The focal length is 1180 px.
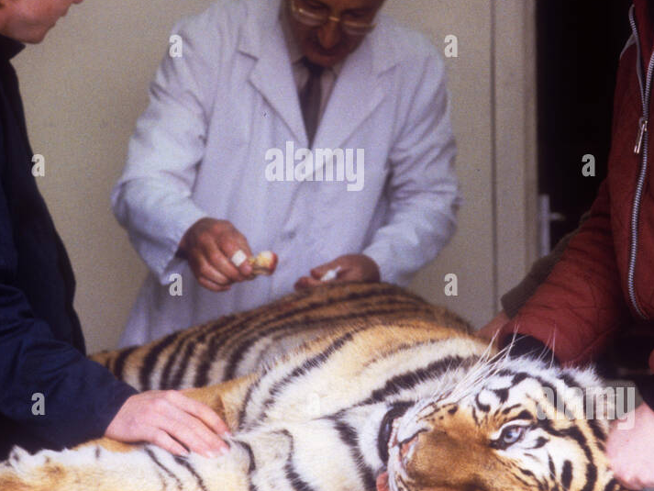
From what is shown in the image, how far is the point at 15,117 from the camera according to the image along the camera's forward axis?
77.3 inches

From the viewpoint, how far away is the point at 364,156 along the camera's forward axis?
2.55 metres

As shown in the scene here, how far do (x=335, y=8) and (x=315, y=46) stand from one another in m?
0.10

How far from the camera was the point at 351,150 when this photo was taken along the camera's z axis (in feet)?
8.37

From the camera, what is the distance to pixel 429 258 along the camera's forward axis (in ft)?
8.52

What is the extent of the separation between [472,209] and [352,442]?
0.81 metres

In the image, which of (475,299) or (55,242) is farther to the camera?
(475,299)

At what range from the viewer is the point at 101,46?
8.65 feet

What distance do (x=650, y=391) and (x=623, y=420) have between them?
131mm

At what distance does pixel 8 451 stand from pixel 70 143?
83 centimetres

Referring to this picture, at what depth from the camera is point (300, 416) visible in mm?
2202

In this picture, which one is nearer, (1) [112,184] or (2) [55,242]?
(2) [55,242]

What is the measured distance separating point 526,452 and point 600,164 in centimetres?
88

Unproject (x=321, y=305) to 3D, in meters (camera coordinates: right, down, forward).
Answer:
(-0.01, 0.13, 2.53)

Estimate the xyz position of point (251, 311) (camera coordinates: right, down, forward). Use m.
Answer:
(-0.16, 0.14, 2.56)

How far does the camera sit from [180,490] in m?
1.92

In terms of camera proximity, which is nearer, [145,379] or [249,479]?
[249,479]

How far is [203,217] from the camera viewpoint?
2448 millimetres

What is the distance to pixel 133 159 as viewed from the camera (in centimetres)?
251

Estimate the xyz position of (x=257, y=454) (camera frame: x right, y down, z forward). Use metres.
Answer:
(-0.12, 0.35, 1.99)

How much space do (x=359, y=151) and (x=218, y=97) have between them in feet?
1.07
